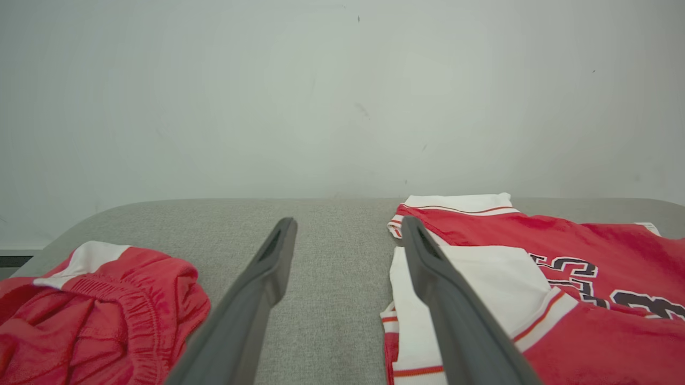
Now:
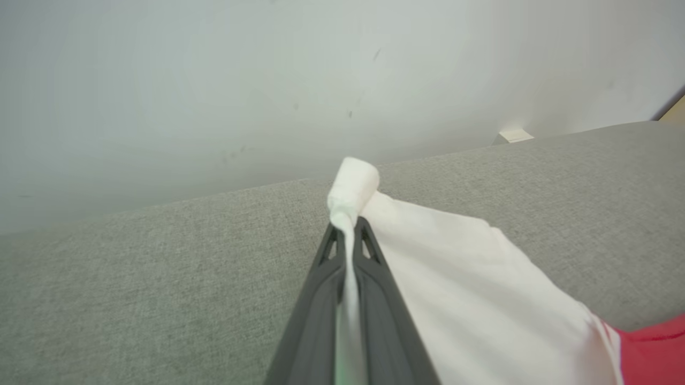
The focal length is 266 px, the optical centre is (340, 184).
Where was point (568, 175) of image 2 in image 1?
[519, 202]
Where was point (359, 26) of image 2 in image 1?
[403, 125]
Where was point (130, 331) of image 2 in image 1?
[302, 215]
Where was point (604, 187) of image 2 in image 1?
[542, 209]
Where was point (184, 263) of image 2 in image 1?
[317, 204]
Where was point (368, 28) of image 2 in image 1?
[409, 125]
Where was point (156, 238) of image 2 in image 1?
[304, 198]
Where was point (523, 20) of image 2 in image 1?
[514, 122]
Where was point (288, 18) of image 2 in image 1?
[365, 120]
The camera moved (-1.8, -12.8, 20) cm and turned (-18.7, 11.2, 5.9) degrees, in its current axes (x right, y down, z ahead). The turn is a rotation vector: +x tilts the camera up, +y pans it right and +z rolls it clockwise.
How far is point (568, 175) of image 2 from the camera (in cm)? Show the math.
Match in image 1: (519, 202)
Lens distortion: too large to triangulate
Depth by eye ≈ 23.7 cm
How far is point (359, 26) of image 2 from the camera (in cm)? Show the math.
Match in image 1: (403, 125)
Lens distortion: small
Without the rotation = (403, 125) rotated by (18.7, -11.2, -5.9) degrees = (343, 21)
Shift in x = 343 − 359 = -16 px
Pixels from centre = 343 − 340 = 3 px
Depth = (focal length × move right − pixels from centre × move ahead) / shift = (266 × (-1.8) − 3 × 20) / (-16) = (-478.8 − 60) / (-16) = -538.8 / (-16) = 33.7 cm
